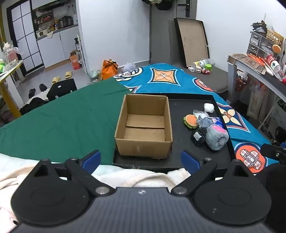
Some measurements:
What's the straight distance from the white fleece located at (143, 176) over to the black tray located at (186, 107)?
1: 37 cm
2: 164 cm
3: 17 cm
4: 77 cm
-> 1: 37 cm
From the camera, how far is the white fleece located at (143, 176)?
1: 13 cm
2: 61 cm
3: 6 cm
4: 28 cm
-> 4: 28 cm
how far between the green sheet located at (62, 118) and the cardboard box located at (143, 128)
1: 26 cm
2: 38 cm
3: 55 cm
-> 2: 38 cm
